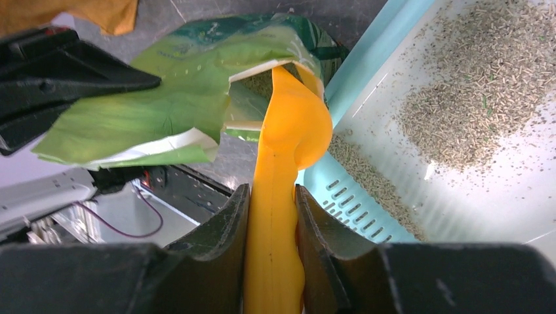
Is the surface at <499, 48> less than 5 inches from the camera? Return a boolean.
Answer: false
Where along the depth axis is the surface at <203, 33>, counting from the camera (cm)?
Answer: 29.6
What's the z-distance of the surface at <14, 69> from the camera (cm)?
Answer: 20.3
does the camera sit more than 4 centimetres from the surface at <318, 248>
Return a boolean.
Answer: true
